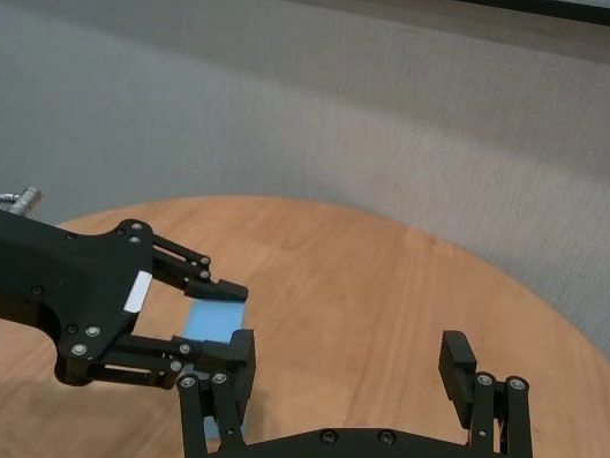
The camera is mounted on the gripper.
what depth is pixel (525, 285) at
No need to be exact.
Its depth is about 469 mm.
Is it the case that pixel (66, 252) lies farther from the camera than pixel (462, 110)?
no
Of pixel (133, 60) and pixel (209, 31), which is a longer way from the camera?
Pixel (133, 60) is the farther one.
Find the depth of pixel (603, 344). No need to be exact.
Estimated at 447 mm.
